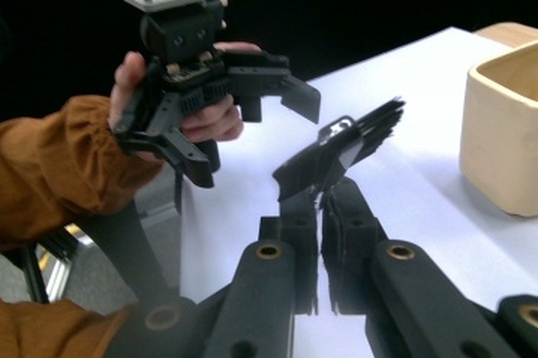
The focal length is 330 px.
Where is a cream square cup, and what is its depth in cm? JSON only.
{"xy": [532, 135], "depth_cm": 20.8}
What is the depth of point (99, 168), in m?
0.312
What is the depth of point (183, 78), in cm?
23.3
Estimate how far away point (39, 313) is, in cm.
38.7
